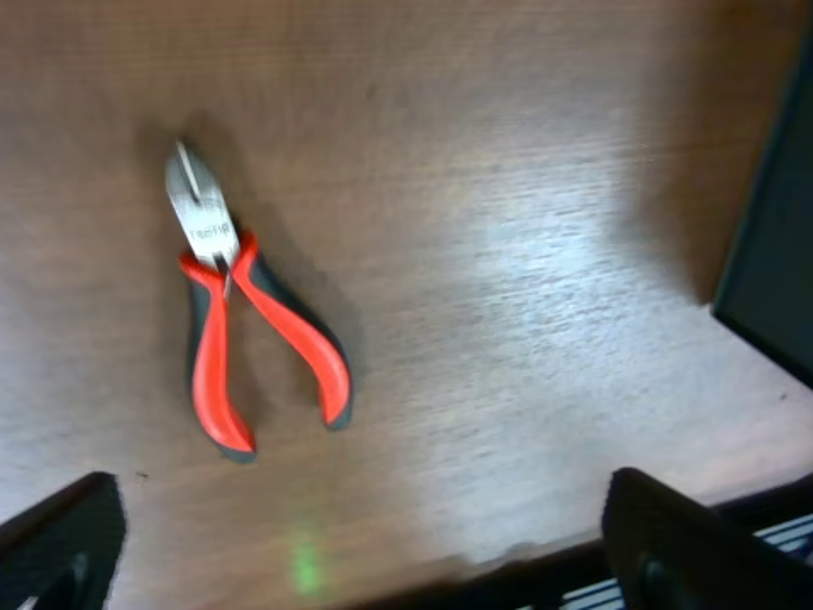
Check whether the red pliers at column 224, row 261 sits less than 2 in away from the jaw tips. Return a boolean. false
